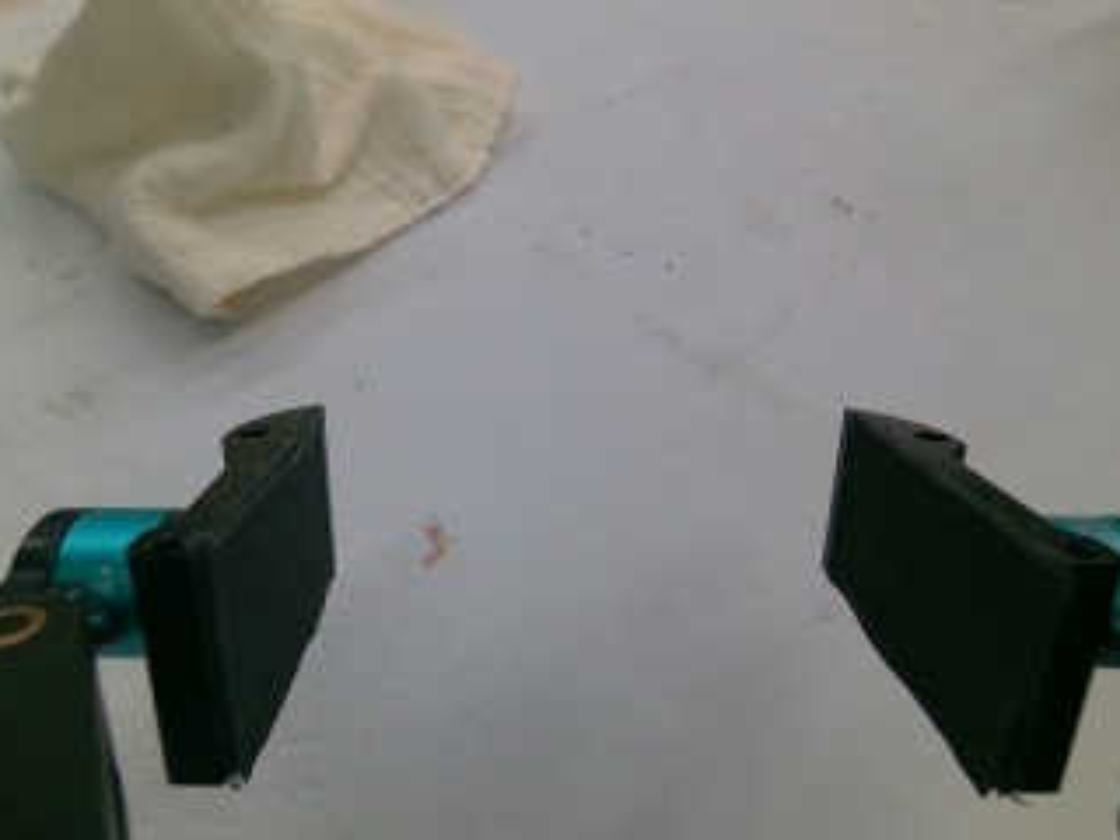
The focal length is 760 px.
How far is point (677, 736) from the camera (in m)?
0.151
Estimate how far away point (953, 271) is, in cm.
24.4
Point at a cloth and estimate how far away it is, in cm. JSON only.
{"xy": [253, 131], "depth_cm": 21.4}
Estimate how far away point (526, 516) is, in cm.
18.3
